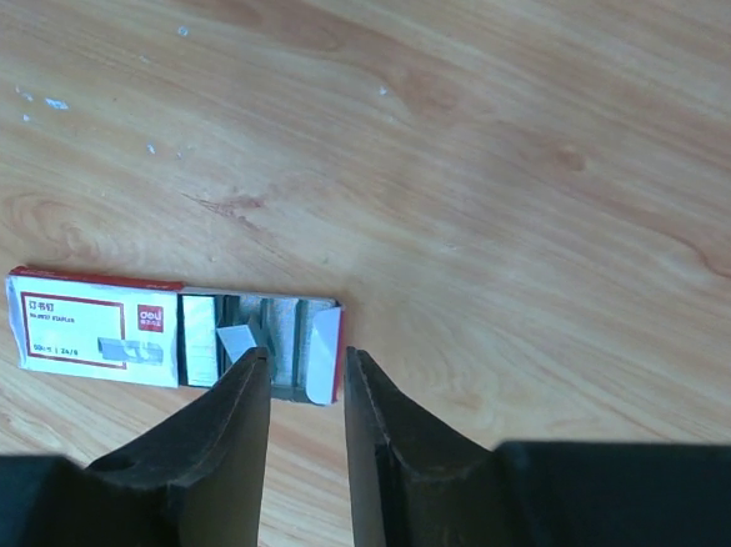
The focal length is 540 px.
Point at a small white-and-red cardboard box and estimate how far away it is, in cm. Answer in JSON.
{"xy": [146, 331], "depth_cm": 19.8}
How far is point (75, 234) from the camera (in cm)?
20.4
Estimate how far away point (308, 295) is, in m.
0.196
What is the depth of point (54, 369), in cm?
21.0
